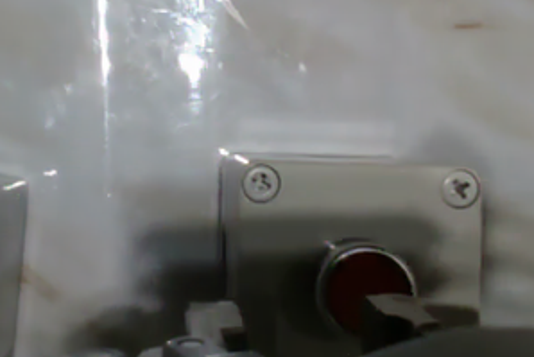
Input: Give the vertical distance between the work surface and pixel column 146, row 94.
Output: approximately 0.000 m
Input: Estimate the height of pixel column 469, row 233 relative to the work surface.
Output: approximately 0.083 m
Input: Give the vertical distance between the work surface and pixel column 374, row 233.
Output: approximately 0.084 m
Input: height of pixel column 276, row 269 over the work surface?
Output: approximately 0.084 m
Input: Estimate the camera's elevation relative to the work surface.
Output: approximately 0.330 m
